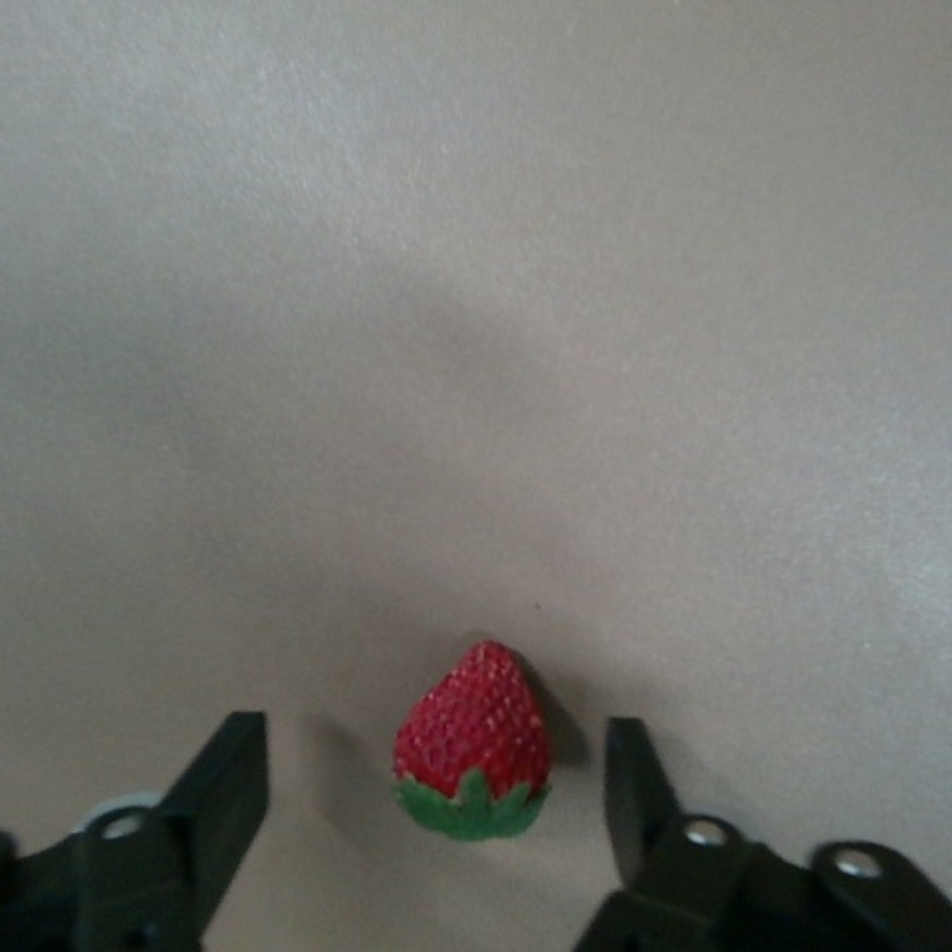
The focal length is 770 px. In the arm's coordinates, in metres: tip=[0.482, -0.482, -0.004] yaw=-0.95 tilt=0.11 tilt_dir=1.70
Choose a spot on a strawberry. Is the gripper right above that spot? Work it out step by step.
Strawberry: pixel (471, 744)
Going straight down, the gripper lands at: (435, 775)
Gap right in the picture ≈ 0.011 m
Gap up in the picture ≈ 0.015 m
Picture right, in the arm's axes = (cos(yaw), sin(yaw)) = (cos(-0.95), sin(-0.95)) = (0.582, -0.813)
Picture up, in the arm's axes = (-sin(yaw), cos(yaw)) = (0.813, 0.582)
Move = gap right × picture right + gap up × picture up = 0.011 × (0.582, -0.813) + 0.015 × (0.813, 0.582) = (0.019, 0.000) m
Target = tip + move = (0.482, -0.482) + (0.019, 0.000) = (0.501, -0.482) m
Distance to move = √(0.019² + 0.000²) = 0.019 m
Lined up (within 0.02 m)? 0.019 < 0.02, so yes
